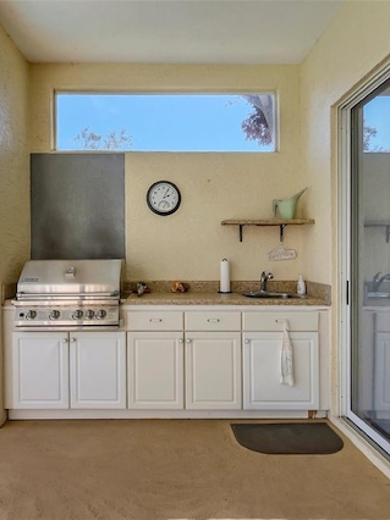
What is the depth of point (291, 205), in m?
3.12
